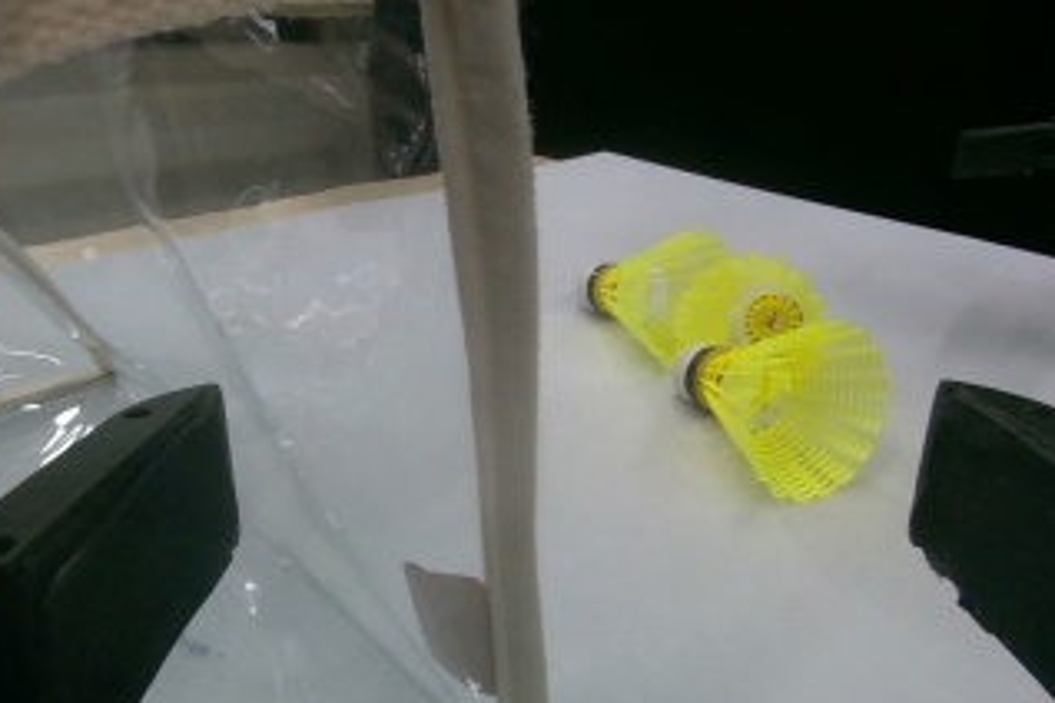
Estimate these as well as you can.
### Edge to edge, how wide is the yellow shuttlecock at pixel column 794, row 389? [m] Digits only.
0.061

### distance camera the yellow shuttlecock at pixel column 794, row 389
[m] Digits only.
0.287

